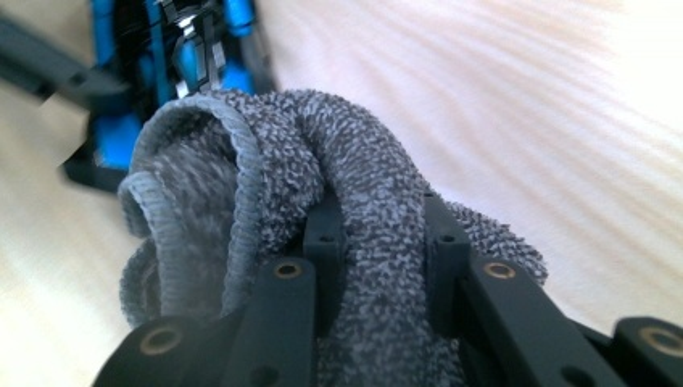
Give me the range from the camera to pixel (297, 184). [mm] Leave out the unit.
76

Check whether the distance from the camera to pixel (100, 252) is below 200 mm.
yes

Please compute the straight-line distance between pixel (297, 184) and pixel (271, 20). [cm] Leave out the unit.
11.7

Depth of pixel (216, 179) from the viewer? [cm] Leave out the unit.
7.5

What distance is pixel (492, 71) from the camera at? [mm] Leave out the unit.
142

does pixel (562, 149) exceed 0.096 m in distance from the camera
yes

